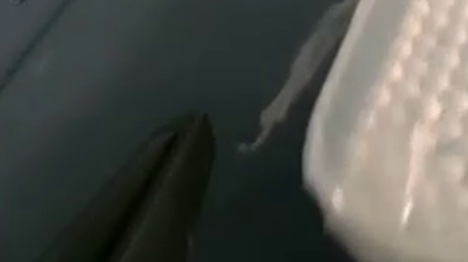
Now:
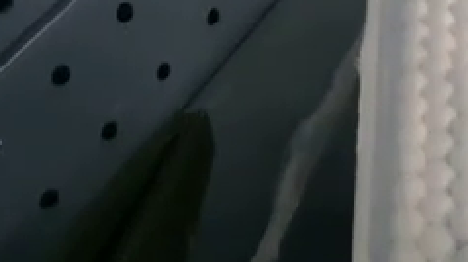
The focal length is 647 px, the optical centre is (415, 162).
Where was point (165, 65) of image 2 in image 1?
out of view
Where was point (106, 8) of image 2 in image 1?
out of view
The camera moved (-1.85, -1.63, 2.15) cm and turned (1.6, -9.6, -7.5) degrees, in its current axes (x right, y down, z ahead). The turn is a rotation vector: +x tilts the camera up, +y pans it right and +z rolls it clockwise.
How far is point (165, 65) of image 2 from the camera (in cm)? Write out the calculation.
Same point in image 1: out of view, so can't triangulate
Estimated depth ≈ 20.0 cm
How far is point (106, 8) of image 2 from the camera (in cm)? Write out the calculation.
Same point in image 1: out of view, so can't triangulate
Estimated depth ≈ 17.4 cm
